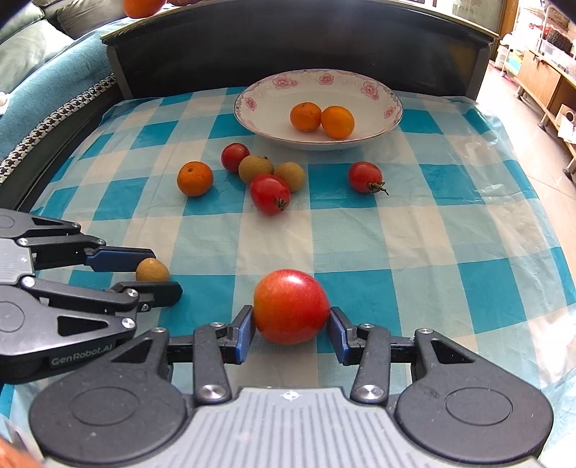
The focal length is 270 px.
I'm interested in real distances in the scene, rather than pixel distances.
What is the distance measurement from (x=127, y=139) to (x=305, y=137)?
243 mm

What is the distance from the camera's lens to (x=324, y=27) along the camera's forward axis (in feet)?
0.844

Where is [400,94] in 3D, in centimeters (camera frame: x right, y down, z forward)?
(15.5, -21.9, 30.8)

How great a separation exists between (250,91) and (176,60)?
187 mm

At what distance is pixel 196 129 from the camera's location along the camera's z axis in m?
0.290

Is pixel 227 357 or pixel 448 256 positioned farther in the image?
pixel 448 256

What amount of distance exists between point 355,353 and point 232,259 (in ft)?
0.411

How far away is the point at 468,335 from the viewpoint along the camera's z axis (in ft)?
0.482

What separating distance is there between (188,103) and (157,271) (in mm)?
289

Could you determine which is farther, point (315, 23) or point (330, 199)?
point (315, 23)

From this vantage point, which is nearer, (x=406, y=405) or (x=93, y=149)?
(x=406, y=405)

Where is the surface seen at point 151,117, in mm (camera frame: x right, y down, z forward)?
(-203, -193, 319)

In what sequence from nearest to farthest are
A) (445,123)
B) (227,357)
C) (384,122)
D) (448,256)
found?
(227,357)
(448,256)
(384,122)
(445,123)

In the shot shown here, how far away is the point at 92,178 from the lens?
25.6 centimetres

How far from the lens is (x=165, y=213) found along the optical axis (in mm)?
221

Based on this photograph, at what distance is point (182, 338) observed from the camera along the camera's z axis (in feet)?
0.295

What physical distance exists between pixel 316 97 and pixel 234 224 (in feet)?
0.672

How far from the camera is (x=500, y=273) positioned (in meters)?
0.165

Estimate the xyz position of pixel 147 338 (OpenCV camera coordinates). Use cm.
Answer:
(-4.8, 3.0, 7.8)

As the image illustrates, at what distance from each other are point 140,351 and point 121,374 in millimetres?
20

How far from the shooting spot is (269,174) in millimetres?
206

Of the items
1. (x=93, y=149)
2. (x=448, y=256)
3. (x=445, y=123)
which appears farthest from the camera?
(x=93, y=149)

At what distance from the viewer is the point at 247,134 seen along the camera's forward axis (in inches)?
10.88
